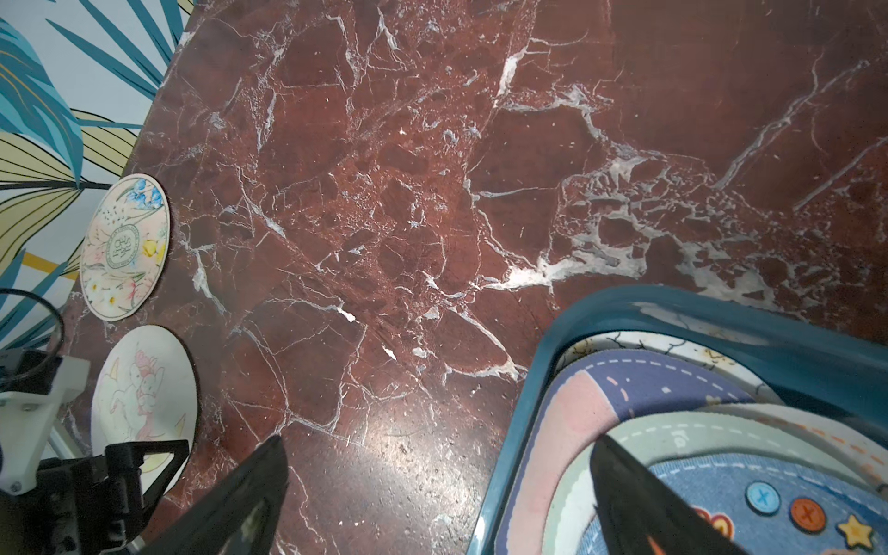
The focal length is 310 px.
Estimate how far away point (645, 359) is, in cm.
19.5
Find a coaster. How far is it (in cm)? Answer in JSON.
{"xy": [127, 232], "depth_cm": 40.3}
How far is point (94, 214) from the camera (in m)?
0.433
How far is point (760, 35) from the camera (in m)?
0.211
